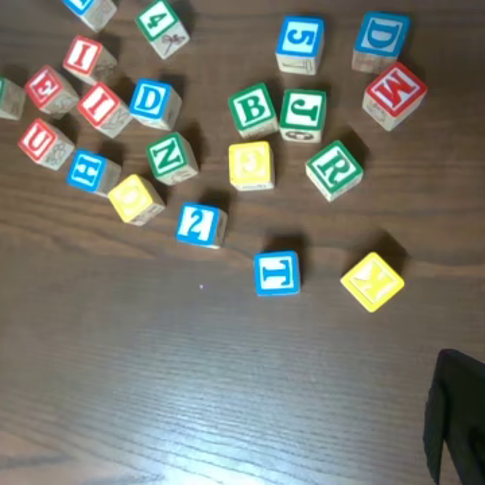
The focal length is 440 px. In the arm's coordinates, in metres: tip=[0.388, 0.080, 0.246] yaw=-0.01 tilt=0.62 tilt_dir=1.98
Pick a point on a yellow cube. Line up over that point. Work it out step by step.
Yellow cube: at (371, 280)
Where the gripper would land: (288, 329)
Gap right in the picture ~ 0.059 m
Gap up in the picture ~ 0.036 m
Picture right, in the arm's axes = (cos(yaw), sin(yaw)) = (cos(-0.01), sin(-0.01)) = (1.000, -0.010)
Picture up, in the arm's axes = (-sin(yaw), cos(yaw)) = (0.010, 1.000)
Move = gap right * picture right + gap up * picture up = 0.059 * (1.000, -0.010) + 0.036 * (0.010, 1.000) = (0.059, 0.035) m
Target = tip + move = (0.388, 0.080) + (0.059, 0.035) = (0.447, 0.115) m
Length of the move = sqrt(0.059**2 + 0.035**2) = 0.069 m
Lined up to begin with (within 0.02 m)? 0.069 >= 0.02, so no
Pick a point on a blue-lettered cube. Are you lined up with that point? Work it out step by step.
Blue-lettered cube: at (201, 227)
Where the gripper would land: (288, 329)
Gap right in the picture ~ -0.061 m
Gap up in the picture ~ 0.077 m
Picture right, in the arm's axes = (cos(yaw), sin(yaw)) = (cos(-0.01), sin(-0.01)) = (1.000, -0.010)
Picture up, in the arm's axes = (-sin(yaw), cos(yaw)) = (0.010, 1.000)
Move = gap right * picture right + gap up * picture up = -0.061 * (1.000, -0.010) + 0.077 * (0.010, 1.000) = (-0.060, 0.078) m
Target = tip + move = (0.388, 0.080) + (-0.060, 0.078) = (0.328, 0.158) m
Length of the move = sqrt((-0.060)**2 + 0.078**2) = 0.098 m
Lined up (within 0.02 m)? 0.098 >= 0.02, so no
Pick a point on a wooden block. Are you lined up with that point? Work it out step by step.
Wooden block: at (395, 93)
Where the gripper would land: (288, 329)
Gap right in the picture ~ 0.079 m
Gap up in the picture ~ 0.164 m
Picture right, in the arm's axes = (cos(yaw), sin(yaw)) = (cos(-0.01), sin(-0.01)) = (1.000, -0.010)
Picture up, in the arm's axes = (-sin(yaw), cos(yaw)) = (0.010, 1.000)
Move = gap right * picture right + gap up * picture up = 0.079 * (1.000, -0.010) + 0.164 * (0.010, 1.000) = (0.081, 0.163) m
Target = tip + move = (0.388, 0.080) + (0.081, 0.163) = (0.469, 0.243) m
Length of the move = sqrt(0.081**2 + 0.163**2) = 0.182 m
Lined up (within 0.02 m)? 0.182 >= 0.02, so no
